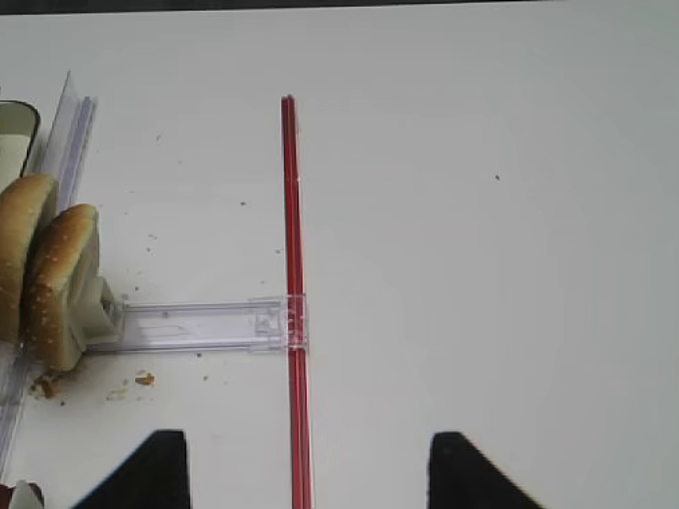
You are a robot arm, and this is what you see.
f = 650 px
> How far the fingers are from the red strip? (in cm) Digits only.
22.4
